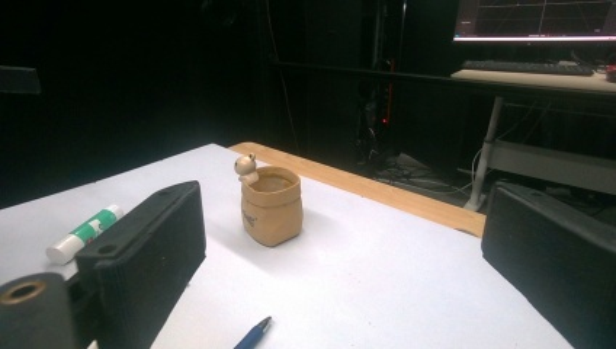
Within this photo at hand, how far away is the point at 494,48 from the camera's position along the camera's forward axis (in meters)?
1.54

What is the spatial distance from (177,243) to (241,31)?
4.949 ft

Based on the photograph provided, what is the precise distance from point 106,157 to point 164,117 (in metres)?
0.26

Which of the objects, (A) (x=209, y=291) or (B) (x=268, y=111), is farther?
(B) (x=268, y=111)

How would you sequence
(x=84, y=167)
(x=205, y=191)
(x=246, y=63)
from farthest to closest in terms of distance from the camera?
(x=246, y=63)
(x=84, y=167)
(x=205, y=191)

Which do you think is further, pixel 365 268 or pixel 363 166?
pixel 363 166

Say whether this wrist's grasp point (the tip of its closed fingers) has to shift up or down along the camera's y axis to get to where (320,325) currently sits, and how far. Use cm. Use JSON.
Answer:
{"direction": "down", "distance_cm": 13.2}

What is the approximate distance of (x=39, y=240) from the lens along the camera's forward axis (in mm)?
403

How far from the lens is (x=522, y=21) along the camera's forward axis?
132.1cm

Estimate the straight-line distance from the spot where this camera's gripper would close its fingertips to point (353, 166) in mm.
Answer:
1607

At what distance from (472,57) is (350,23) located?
712 mm

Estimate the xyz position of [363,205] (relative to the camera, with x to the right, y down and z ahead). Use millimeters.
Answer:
(84, 47, 477)

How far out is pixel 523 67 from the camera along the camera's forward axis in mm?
1245

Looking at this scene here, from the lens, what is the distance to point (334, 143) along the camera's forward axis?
1650mm

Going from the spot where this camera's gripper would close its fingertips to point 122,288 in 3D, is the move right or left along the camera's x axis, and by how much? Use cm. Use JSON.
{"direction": "left", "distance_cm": 4.4}

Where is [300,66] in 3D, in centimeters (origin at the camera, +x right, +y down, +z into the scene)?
(-3.8, -48.0, 140.3)

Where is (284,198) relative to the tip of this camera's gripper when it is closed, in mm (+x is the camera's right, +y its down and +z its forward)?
(-37, 21, 253)

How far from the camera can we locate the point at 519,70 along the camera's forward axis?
48.78 inches

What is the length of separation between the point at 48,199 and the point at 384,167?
6.383ft

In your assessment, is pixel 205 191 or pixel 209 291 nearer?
pixel 209 291

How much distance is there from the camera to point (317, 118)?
1.60 m

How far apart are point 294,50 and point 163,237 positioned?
1.54m

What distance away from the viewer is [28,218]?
448 millimetres

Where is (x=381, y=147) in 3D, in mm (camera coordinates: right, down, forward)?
(505, -185, 2193)

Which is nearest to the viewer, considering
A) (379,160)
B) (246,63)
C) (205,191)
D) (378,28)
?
(205,191)

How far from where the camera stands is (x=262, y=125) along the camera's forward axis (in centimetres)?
158.9

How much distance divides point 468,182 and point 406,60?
85.4 centimetres
